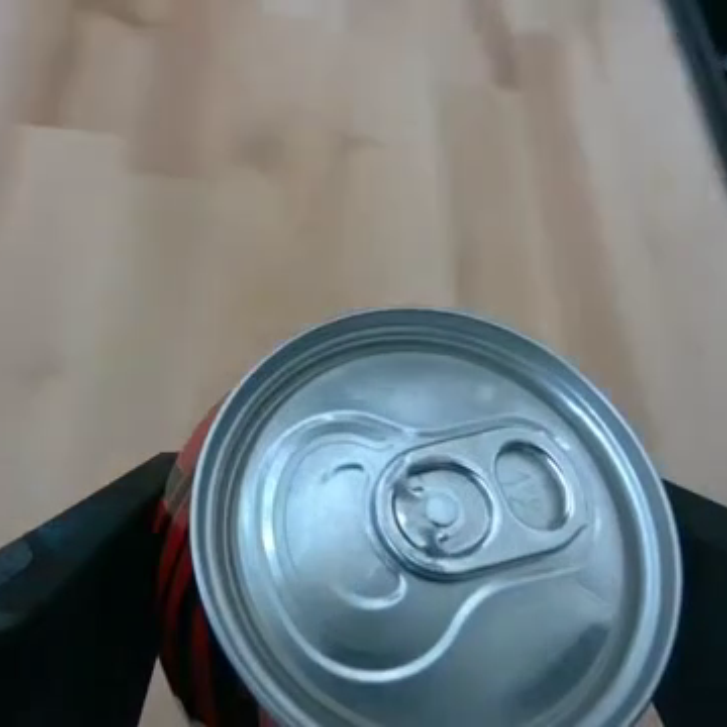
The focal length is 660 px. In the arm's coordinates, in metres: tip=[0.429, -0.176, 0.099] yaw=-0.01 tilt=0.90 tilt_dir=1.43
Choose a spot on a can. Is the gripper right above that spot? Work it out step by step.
Can: pixel (435, 548)
Spot straight below the gripper: (387, 483)
Error right in the picture: about -0.002 m
Error up in the picture: about -0.019 m
Picture right, in the arm's axes = (cos(yaw), sin(yaw)) = (cos(-0.01), sin(-0.01)) = (1.000, -0.010)
Picture up, in the arm's axes = (-sin(yaw), cos(yaw)) = (0.010, 1.000)
Move = error right * picture right + error up * picture up = -0.002 * (1.000, -0.010) + (-0.019) * (0.010, 1.000) = (-0.002, -0.019) m
New position = tip + move = (0.429, -0.176) + (-0.002, -0.019) = (0.427, -0.195) m
Length of the move = sqrt((-0.002)^2 + (-0.019)^2) = 0.019 m
Lined up (within 0.02 m)? 0.019 < 0.02, so yes
